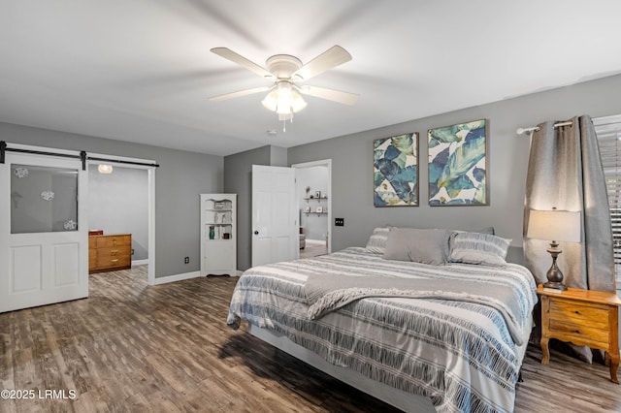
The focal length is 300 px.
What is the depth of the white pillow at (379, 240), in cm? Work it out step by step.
Edges: (381, 227), (374, 253)
Actual size ≈ 32.6 cm
Size in the image = sqrt((381 - 374)^2 + (253 - 227)^2) = 27 px
Distance = focal length * actual size / size in the image = 300 * 32.6 / 27 = 362.2 cm
